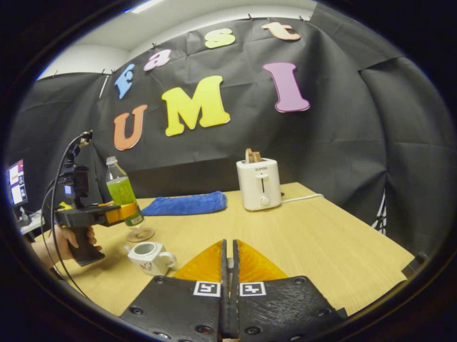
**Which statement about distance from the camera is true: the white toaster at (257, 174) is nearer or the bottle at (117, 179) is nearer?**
the bottle is nearer

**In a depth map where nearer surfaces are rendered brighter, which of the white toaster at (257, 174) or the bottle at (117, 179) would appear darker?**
the white toaster

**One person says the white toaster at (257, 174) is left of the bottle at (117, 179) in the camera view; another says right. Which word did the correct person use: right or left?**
right

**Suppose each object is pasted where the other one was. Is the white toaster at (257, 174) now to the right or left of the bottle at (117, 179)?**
left

